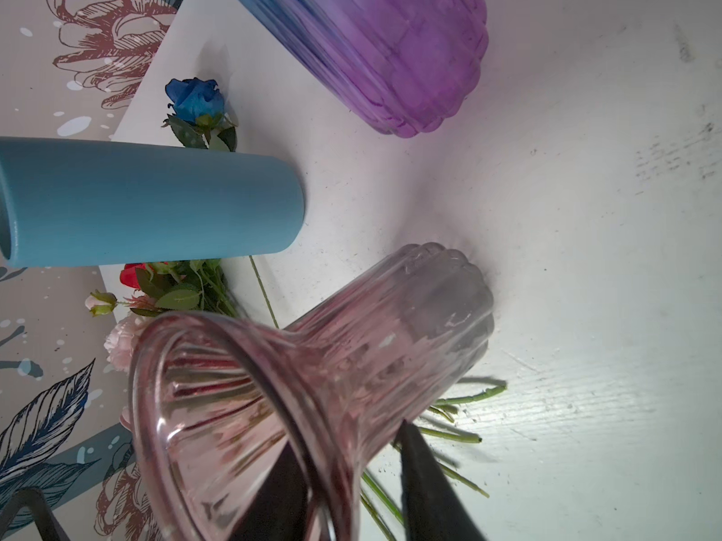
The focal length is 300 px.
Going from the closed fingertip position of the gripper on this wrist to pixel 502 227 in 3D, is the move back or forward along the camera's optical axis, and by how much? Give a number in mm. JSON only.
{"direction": "forward", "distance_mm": 138}

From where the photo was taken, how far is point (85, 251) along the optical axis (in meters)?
0.19

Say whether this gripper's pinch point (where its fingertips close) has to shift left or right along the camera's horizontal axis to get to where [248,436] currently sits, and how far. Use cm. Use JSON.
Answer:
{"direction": "left", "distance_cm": 4.3}

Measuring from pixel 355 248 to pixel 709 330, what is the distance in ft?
0.82

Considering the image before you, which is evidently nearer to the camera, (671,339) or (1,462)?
(671,339)

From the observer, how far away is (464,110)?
234 millimetres

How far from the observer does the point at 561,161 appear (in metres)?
0.21

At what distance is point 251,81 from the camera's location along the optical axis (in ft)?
1.13

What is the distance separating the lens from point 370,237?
293mm

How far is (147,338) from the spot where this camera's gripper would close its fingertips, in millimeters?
72

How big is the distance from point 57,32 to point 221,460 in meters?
0.56

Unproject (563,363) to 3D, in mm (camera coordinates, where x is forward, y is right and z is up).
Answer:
(226, 148, -64)

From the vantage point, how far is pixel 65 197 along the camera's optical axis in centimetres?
17.0

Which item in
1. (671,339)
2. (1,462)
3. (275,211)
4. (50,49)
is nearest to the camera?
(671,339)

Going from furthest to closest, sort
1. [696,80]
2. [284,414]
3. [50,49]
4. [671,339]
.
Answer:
[50,49] > [671,339] > [696,80] > [284,414]

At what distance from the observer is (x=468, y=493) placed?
0.28 metres

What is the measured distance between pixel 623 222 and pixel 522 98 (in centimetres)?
10.2

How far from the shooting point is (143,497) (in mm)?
649

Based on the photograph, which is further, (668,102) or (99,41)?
(99,41)

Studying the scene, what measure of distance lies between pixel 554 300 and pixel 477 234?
0.07 meters

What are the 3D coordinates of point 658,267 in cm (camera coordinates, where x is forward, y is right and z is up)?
(19.1, 18.4, 0.2)

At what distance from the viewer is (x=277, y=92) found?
1.076 ft

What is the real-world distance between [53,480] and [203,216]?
2.259ft

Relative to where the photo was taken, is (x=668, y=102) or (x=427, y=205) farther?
(x=427, y=205)

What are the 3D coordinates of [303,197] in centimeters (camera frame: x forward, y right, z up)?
(32.9, -6.2, 7.4)

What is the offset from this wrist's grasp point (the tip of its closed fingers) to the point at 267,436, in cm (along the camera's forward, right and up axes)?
(3.0, -3.5, -1.5)
